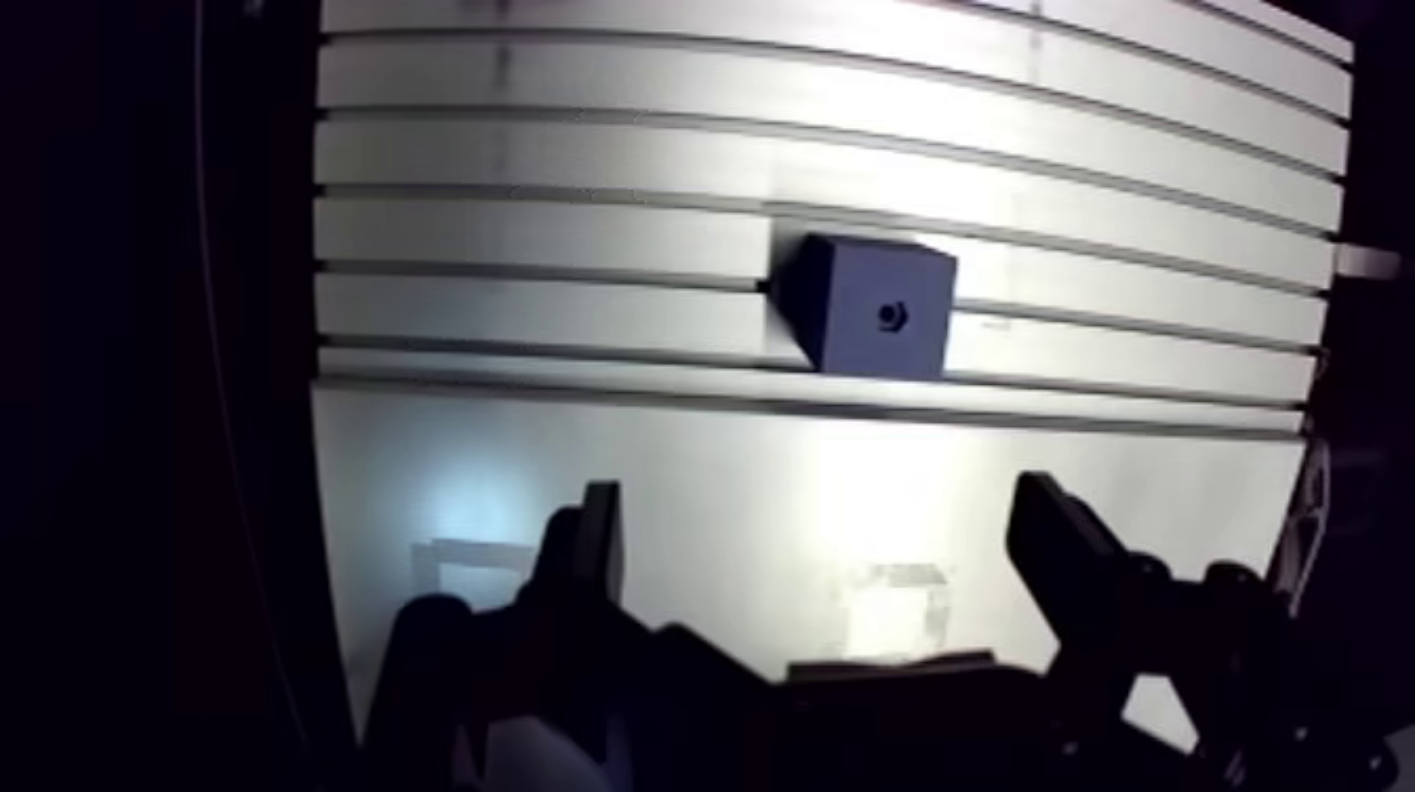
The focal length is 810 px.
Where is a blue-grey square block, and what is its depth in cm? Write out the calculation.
Pixel: (862, 289)
Edges: (854, 373), (867, 241)
Span in pixels = √((867 - 854)² + (373 - 241)²) = 133 px
Physical span ≈ 7.4 cm
Depth = focal length · physical span / span in pixels = 810 · 7.4 / 133 = 45.1 cm
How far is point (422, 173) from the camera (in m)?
0.47
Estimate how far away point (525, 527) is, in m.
0.54
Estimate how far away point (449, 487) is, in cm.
52.4
